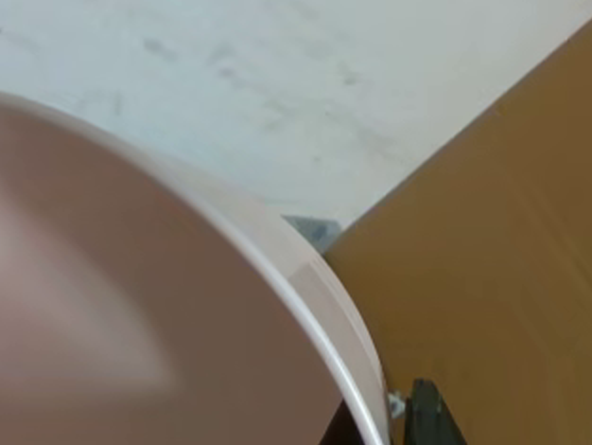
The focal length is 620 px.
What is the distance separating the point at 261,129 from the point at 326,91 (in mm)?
45

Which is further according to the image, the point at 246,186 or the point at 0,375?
the point at 246,186

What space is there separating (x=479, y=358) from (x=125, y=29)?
32.9 centimetres

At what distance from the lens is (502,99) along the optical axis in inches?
18.06

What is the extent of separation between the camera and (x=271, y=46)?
0.32m

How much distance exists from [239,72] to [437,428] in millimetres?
274

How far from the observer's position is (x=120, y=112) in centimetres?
31.6

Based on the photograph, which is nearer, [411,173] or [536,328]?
[536,328]

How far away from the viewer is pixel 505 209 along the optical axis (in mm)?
447

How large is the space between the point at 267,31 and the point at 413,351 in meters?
0.28

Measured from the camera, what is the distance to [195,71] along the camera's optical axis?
31.3 centimetres

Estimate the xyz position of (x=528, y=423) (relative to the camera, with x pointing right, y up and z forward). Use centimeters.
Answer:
(16.6, -14.4, 42.2)

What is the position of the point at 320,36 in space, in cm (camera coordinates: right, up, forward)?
(1.4, 10.0, 33.0)

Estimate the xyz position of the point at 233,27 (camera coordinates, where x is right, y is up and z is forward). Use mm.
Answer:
(-29, 94, 300)

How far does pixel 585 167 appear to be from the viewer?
41.4 centimetres

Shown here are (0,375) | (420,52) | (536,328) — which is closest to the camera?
(0,375)

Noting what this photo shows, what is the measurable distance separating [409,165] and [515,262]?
0.12 m

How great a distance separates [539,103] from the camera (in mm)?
440

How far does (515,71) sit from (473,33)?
0.250ft

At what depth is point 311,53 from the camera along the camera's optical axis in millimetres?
338

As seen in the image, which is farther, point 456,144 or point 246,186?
point 456,144

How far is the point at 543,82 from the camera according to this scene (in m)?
0.44

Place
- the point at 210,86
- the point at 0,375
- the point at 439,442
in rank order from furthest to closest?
the point at 210,86, the point at 0,375, the point at 439,442
